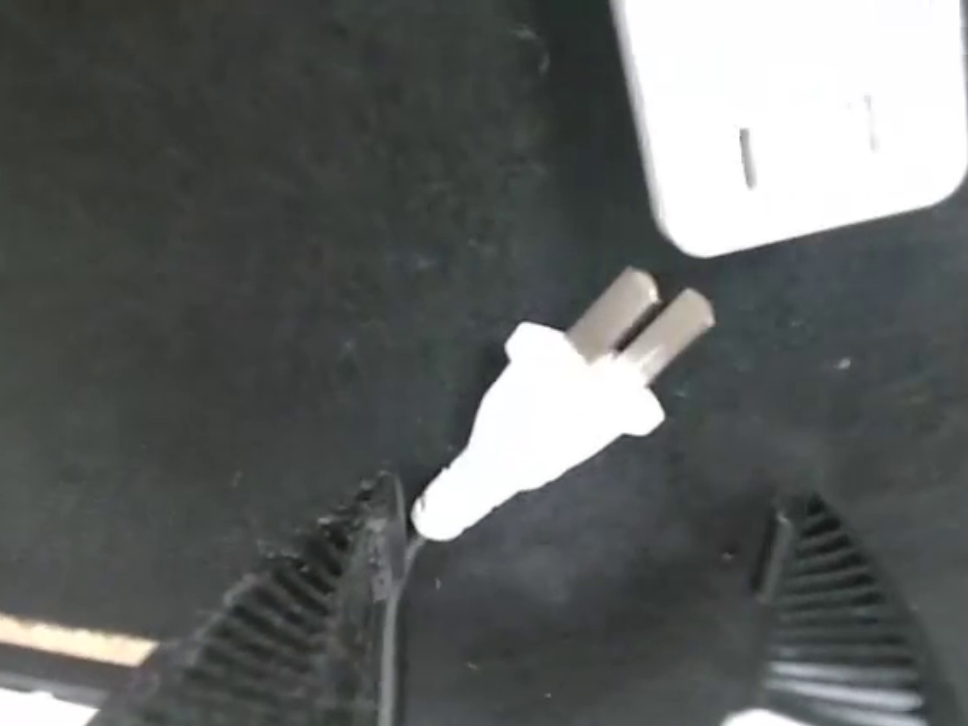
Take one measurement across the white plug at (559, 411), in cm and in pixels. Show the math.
Real size: about 2.3 cm
Edge pixels: (516, 330), (585, 459)
Apparent size = sqrt((585 - 516)^2 + (459 - 330)^2) = 146 px
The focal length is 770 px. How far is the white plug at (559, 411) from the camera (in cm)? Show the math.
Distance from the camera = focal length * real size / apparent size = 770 * 2.3 / 146 = 12.1 cm
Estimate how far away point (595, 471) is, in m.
0.123
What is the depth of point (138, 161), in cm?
10.3
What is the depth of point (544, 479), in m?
0.121
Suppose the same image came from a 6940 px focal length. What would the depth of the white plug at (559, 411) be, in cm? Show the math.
Distance from the camera = focal length * real size / apparent size = 6940 * 2.3 / 146 = 109.3 cm
